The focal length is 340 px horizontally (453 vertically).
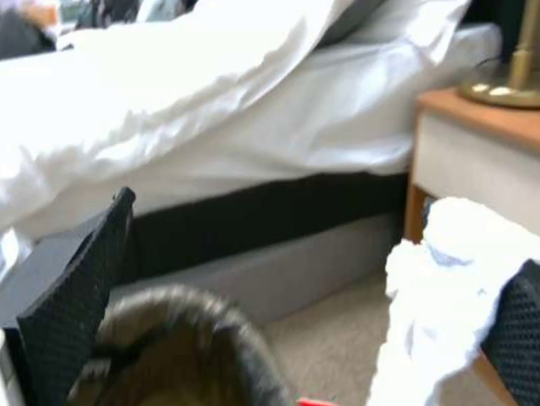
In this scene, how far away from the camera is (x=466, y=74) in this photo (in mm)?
791

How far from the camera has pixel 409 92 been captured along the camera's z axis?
77.9cm

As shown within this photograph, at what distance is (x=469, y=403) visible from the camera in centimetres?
71.0

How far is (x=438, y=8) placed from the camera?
0.798m

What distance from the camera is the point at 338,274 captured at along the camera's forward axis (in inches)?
37.54

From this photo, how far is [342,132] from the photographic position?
0.765m

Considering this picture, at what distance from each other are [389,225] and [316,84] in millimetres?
410

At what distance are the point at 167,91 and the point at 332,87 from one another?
1.120 ft

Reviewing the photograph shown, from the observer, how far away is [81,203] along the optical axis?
0.639 metres

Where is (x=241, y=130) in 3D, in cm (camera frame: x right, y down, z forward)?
(-6.0, -10.9, 69.6)

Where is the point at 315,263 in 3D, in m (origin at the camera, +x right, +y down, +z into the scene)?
(0.119, 0.122, 0.906)

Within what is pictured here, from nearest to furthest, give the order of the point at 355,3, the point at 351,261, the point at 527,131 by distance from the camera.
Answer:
1. the point at 527,131
2. the point at 355,3
3. the point at 351,261

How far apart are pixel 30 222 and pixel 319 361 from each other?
0.654m

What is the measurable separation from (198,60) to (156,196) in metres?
0.220

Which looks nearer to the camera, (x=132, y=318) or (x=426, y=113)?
(x=132, y=318)

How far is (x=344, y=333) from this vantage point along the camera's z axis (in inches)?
34.49

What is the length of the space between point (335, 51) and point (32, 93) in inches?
22.59

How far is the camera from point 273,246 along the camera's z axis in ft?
2.762

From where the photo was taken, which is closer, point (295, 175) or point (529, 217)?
point (529, 217)

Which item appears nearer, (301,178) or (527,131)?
(527,131)

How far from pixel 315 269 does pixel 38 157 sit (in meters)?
0.650

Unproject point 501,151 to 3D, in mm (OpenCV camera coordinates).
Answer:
(429, -71, 651)

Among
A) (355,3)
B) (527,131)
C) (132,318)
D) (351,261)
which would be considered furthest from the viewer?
(351,261)
